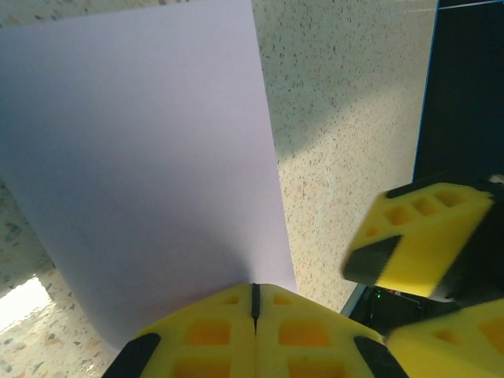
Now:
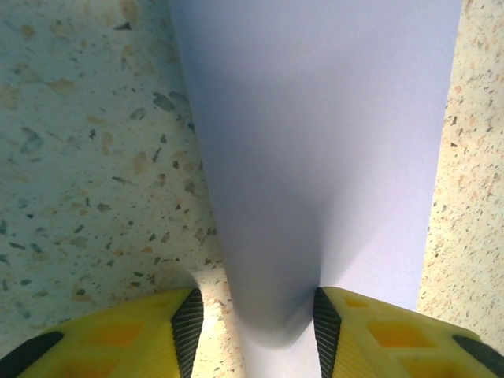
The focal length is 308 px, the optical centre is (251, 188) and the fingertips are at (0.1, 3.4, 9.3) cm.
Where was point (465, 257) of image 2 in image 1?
[300, 238]
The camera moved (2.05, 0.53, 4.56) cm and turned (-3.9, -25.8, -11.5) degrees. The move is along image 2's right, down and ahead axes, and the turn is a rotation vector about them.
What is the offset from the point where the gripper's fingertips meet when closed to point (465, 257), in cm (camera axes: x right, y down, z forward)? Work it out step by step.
In image 1: (300, 238)
Lens distortion: small, but the parallax is too slight for a reliable depth
Estimated depth: about 15.6 cm
Right of the camera: about 11.0 cm
Down from the camera: about 3.6 cm
From the fingertips = (right, down, depth) - fingertips = (11.0, 3.6, 15.6) - (0.1, 3.4, 9.3) = (10.9, 0.2, 6.3) cm
Between the fingers? no
